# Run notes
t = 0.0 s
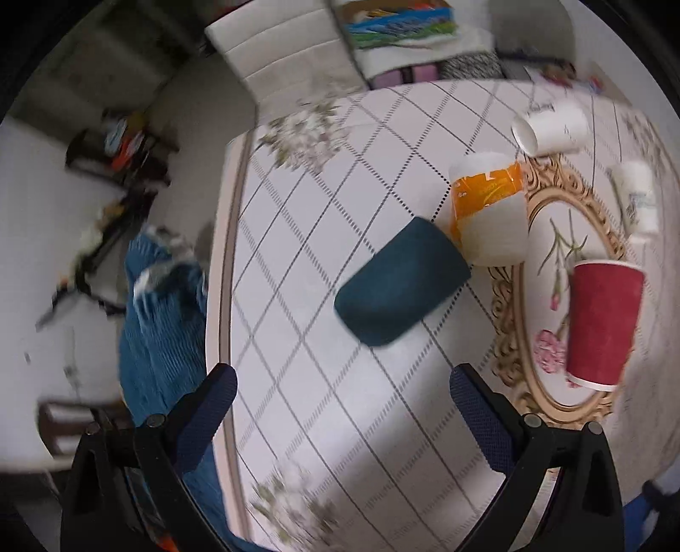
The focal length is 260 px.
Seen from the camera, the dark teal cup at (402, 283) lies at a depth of 0.224 m.
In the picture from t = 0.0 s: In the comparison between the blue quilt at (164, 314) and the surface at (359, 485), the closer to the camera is the surface at (359, 485).
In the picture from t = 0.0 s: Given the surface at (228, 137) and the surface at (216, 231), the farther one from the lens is the surface at (228, 137).
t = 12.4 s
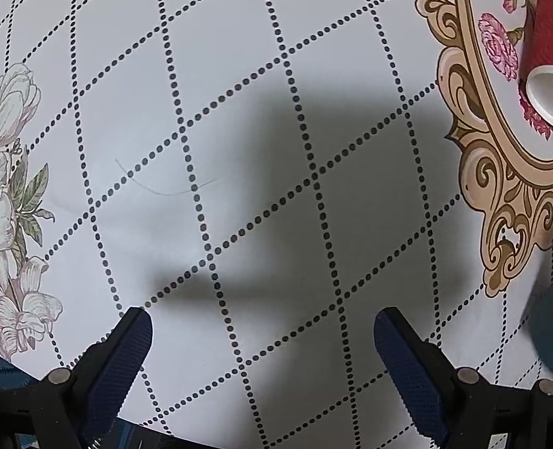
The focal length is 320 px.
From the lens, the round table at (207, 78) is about 0.312 m away.
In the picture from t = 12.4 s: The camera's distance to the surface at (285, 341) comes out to 0.345 m.
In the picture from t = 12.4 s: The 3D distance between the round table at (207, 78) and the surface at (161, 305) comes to 0.258 m.
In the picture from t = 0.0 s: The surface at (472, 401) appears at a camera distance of 0.093 m.
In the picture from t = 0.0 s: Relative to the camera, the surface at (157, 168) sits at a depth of 1.548 m.
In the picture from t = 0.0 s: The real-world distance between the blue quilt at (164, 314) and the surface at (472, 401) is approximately 0.821 m.
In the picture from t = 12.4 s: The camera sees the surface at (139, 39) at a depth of 0.301 m.
